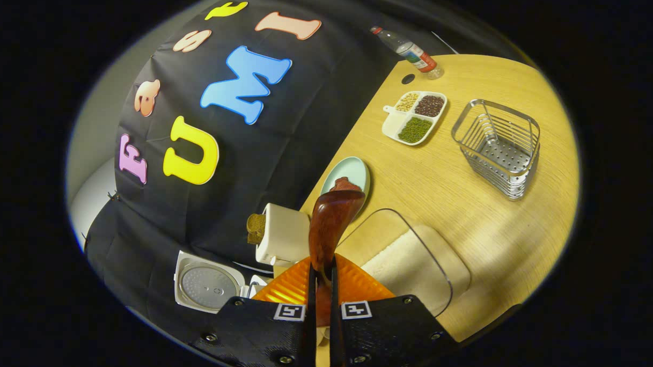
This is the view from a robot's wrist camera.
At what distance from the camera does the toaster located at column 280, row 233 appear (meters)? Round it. 0.43 meters
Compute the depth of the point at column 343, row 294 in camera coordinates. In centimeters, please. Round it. 8 centimeters
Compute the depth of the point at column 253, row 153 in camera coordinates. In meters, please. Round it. 0.70 meters
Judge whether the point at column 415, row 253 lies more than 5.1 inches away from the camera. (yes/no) yes
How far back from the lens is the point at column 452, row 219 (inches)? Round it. 8 inches
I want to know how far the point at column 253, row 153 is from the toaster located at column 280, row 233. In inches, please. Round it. 18 inches
